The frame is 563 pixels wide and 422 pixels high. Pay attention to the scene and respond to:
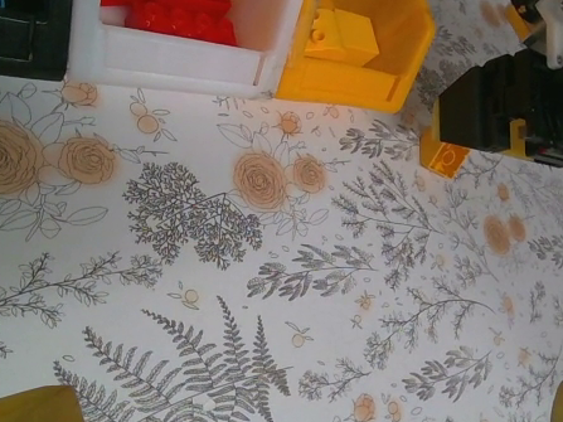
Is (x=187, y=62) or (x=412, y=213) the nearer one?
(x=187, y=62)

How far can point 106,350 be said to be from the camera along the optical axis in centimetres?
23.9

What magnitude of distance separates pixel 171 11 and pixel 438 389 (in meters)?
0.31

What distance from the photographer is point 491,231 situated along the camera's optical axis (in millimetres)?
455

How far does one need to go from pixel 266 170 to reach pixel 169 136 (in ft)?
0.22

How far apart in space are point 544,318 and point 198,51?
40.5 cm

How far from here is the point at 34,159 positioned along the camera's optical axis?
0.25 meters

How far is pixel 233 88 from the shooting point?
29.6 cm

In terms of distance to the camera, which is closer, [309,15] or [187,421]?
[187,421]

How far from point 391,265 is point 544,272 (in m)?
0.23

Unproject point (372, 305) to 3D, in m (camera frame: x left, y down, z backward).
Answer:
(-0.064, 0.067, -0.342)

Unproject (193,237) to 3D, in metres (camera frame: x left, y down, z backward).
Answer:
(0.050, 0.015, -0.283)

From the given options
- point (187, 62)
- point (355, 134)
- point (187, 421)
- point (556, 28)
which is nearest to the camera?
point (187, 421)

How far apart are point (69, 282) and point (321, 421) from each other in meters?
0.16

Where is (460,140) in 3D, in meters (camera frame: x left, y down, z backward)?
(-0.133, -0.052, -0.358)

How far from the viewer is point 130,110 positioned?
28.6 cm

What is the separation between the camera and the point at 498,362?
401 millimetres

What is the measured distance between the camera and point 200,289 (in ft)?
0.90

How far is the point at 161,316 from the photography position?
0.848ft

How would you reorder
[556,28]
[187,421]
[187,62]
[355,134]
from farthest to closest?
1. [355,134]
2. [556,28]
3. [187,62]
4. [187,421]

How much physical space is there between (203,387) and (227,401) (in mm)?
16

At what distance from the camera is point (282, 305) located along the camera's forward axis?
0.989ft
